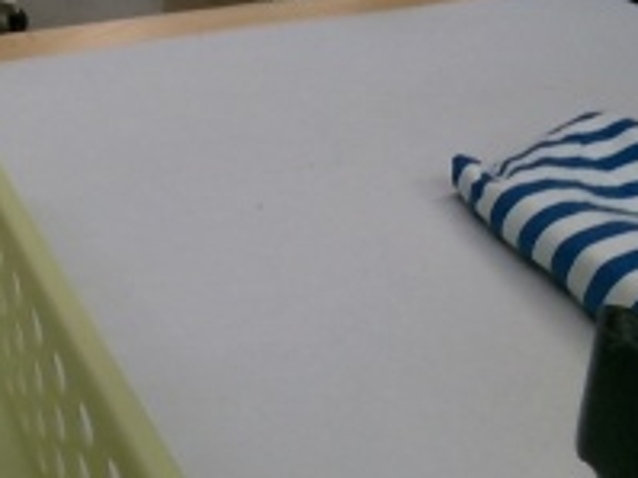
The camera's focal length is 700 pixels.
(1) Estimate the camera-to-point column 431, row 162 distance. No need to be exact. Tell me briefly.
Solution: About 38 cm from the camera.
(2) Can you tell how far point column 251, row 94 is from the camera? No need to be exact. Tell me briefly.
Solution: It's roughly 42 cm from the lens.
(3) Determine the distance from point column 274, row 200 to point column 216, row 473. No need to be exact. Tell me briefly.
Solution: Approximately 15 cm.
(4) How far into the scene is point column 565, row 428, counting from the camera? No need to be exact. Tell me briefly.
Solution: Maybe 25 cm.
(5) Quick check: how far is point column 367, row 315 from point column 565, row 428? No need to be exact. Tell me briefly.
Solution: Looks like 8 cm.
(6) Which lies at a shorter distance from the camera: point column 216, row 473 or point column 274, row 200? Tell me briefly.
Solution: Looks like point column 216, row 473.
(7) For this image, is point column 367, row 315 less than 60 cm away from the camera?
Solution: Yep
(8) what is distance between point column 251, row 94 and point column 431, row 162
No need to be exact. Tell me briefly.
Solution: About 11 cm, straight-line.
